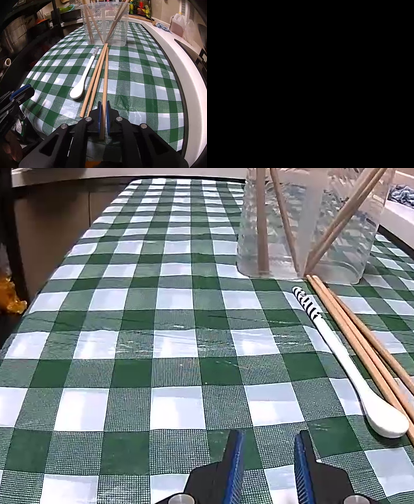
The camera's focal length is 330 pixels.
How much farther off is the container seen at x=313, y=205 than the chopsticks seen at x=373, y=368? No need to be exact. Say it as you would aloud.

Three inches

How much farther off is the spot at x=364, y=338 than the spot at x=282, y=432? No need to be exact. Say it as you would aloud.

Three inches

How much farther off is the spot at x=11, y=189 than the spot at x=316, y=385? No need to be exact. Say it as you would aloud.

Nineteen inches

